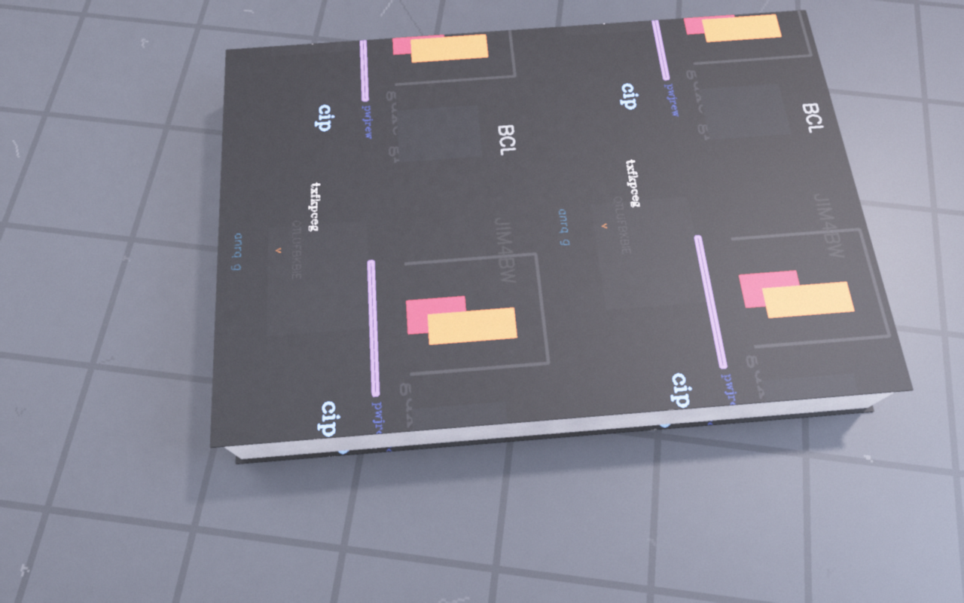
Prompt: depth of the book at (538, 240)
(in cm)
Response: 27.9

Prompt: i need the depth for pixel (527, 65)
(in cm)
Response: 30.5

Prompt: How far back from the lens is pixel (695, 273) in cm?
Response: 27.4

